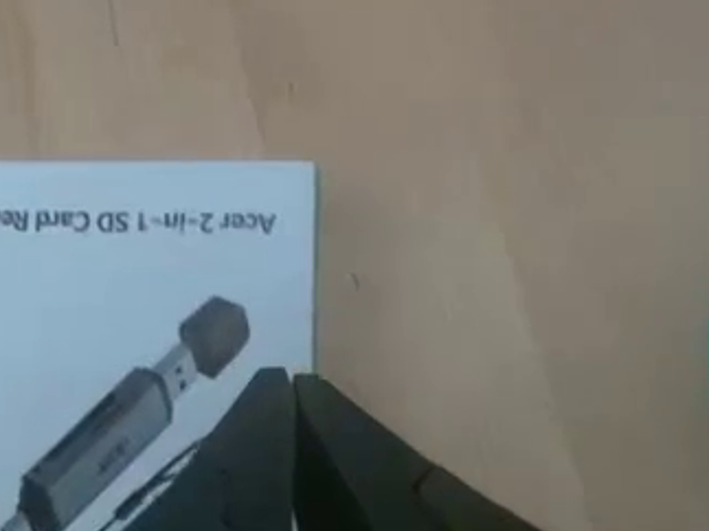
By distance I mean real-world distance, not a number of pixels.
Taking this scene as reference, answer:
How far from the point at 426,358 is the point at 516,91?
0.065 metres

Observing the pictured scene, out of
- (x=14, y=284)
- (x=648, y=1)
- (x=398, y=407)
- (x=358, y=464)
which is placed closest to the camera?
(x=358, y=464)

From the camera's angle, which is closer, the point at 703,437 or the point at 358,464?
the point at 358,464

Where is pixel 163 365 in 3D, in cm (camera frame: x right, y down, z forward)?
(-3.7, 1.9, 13.3)

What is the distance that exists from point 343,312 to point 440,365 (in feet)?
0.076

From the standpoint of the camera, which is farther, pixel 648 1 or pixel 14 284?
pixel 648 1

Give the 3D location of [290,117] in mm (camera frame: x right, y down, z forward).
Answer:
(-15, -34, 165)

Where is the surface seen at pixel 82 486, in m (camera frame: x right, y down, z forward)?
(-0.051, 0.042, 0.127)

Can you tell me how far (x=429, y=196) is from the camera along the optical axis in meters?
0.165

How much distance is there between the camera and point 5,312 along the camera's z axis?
132 millimetres

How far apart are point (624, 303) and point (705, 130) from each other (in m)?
0.045

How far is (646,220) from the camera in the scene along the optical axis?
16.9 cm

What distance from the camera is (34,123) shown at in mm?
158

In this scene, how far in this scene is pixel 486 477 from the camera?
153 millimetres

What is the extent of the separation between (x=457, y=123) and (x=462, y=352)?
0.169 feet

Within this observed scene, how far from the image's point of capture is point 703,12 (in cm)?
18.2

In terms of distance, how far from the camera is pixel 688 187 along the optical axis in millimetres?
172

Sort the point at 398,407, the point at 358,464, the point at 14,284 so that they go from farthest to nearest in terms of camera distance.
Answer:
the point at 398,407
the point at 14,284
the point at 358,464

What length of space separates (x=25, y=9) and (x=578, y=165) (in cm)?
13.4

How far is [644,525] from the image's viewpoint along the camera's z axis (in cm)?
15.5

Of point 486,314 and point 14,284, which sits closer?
point 14,284

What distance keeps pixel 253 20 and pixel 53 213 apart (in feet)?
0.220

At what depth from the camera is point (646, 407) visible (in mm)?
160
